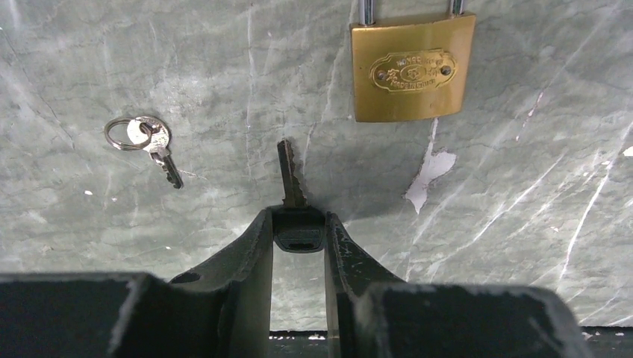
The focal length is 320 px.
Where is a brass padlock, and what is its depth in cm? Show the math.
Location: (410, 48)
Endpoints: (352, 61), (468, 61)
Size in the image = 468 - 352 = 116 px
Physical size ≈ 3.7 cm
Distance from the camera = focal length · physical size / size in the image = 320 · 3.7 / 116 = 10.2 cm
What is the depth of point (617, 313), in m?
0.200
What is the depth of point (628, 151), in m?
0.131
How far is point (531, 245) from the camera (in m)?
0.164
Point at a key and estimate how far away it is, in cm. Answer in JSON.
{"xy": [145, 124], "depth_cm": 12.3}
